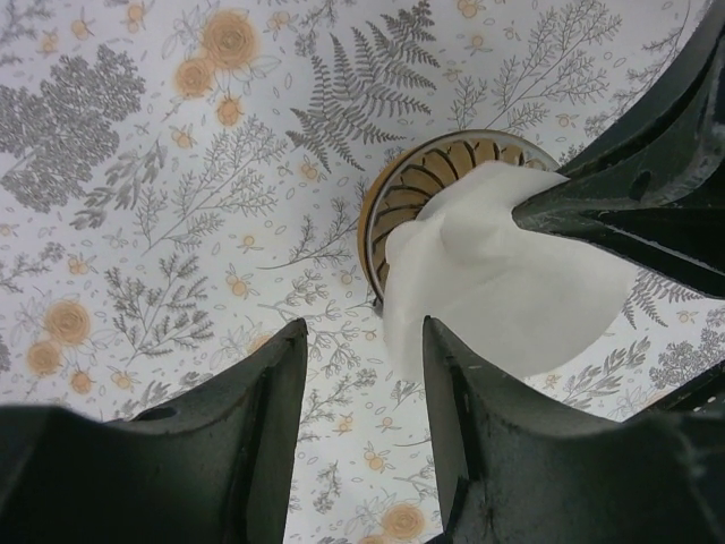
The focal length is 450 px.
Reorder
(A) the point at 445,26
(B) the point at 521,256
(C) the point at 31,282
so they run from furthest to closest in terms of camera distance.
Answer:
1. (C) the point at 31,282
2. (A) the point at 445,26
3. (B) the point at 521,256

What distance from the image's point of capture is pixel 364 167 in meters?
0.37

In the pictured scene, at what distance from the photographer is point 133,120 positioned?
0.36m

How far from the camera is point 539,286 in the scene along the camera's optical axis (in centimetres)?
20.2

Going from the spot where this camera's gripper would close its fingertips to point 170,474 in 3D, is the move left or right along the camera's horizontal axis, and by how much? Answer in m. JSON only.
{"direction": "left", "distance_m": 0.020}

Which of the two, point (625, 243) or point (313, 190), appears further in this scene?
point (313, 190)

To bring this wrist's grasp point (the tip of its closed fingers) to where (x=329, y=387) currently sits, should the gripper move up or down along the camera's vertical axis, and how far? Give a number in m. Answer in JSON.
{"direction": "down", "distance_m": 0.082}

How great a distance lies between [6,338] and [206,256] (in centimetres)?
19.7

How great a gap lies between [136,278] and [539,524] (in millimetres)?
398

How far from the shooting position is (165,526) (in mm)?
53

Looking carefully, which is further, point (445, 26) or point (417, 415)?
point (417, 415)

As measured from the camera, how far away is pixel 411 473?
40.8 cm

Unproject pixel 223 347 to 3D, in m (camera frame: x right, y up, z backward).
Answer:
(-0.129, -0.065, -0.392)

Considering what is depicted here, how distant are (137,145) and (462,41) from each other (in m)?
0.28

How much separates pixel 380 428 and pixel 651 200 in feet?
1.11

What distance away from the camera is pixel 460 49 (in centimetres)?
35.8

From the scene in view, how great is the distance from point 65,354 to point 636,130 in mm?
453

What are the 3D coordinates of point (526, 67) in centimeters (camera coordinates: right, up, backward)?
(12.8, 16.8, -36.0)

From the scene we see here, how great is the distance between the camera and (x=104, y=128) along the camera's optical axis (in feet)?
1.20

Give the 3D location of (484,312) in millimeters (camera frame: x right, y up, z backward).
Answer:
(53, -18, -205)

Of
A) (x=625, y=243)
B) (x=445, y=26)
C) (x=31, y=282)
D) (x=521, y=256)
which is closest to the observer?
(x=625, y=243)

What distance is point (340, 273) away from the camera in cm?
38.3

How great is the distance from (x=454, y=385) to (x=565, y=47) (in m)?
0.37

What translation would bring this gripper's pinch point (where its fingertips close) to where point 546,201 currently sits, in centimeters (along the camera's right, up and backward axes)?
(6.7, 4.6, -1.3)

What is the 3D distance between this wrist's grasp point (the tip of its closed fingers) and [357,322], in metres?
0.24

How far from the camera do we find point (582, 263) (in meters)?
0.20

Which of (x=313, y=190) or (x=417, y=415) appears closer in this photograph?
(x=313, y=190)
